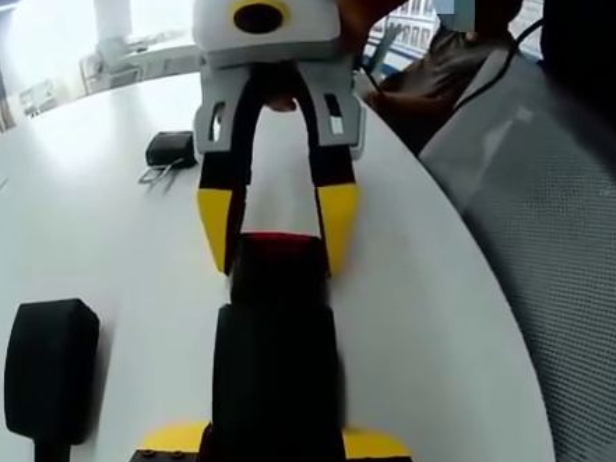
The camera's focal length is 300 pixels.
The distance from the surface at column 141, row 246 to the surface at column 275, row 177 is 4.9 inches.
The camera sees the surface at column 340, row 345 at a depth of 5.6 inches.
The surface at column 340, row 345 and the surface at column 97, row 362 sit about 5.2 inches from each other.
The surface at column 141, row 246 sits 7.1 inches from the camera.
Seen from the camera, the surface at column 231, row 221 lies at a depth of 6.2 inches.
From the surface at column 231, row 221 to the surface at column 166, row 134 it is 6.4 inches.
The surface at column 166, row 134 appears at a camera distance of 10.1 inches.
